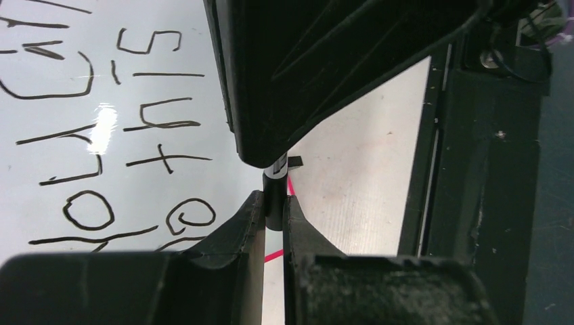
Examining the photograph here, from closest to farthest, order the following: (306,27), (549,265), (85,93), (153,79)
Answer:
(306,27)
(85,93)
(153,79)
(549,265)

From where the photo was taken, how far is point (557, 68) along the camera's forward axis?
408 millimetres

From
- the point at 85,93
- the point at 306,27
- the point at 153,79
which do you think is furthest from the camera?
the point at 153,79

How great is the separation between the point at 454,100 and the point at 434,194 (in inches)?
5.27

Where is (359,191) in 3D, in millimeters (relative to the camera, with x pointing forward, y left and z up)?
(382, -97, -33)

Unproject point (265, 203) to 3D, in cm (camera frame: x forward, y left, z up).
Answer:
(14.3, 1.0, -1.8)

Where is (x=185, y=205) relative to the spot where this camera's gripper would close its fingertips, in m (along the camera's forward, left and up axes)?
(0.133, 0.092, -0.021)

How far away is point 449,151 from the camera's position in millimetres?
390

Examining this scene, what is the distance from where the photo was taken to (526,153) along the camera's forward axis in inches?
15.38

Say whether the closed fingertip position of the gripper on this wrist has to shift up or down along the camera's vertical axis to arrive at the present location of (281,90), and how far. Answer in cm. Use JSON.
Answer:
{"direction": "up", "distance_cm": 3.8}

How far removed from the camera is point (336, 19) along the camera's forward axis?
0.231 ft

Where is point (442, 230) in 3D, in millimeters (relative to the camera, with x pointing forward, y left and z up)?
(376, -203, -83)

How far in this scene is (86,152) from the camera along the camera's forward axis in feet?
0.825

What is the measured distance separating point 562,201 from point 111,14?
1.935ft

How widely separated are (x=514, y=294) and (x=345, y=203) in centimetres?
24.3

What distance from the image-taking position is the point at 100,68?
0.899 ft

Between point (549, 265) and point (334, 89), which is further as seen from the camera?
point (549, 265)

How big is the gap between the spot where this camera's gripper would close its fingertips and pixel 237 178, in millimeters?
175

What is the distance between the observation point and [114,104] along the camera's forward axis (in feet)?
0.894

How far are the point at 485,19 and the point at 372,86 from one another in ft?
1.477

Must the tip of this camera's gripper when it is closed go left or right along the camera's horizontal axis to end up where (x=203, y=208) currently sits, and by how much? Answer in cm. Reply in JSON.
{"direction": "left", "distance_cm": 7.6}

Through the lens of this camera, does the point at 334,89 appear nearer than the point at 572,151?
Yes

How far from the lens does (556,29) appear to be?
0.410 m

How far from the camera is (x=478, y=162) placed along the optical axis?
15.26 inches

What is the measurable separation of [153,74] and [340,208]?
0.877 feet

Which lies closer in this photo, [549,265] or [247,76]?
[247,76]

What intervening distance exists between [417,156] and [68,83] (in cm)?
39.8
